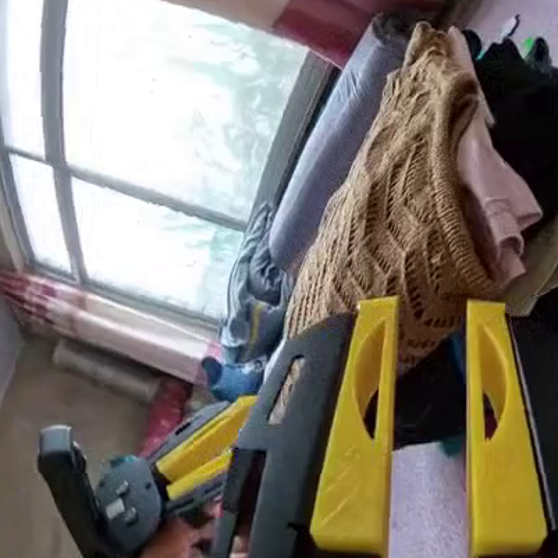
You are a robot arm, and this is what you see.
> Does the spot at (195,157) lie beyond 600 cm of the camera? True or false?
False.
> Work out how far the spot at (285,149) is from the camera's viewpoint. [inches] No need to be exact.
79 in.
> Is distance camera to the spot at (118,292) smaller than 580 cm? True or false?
True.
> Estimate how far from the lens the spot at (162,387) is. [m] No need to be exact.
3.77 m.
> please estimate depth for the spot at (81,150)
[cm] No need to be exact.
246 cm.
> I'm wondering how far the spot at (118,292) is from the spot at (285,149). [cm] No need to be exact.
220 cm.
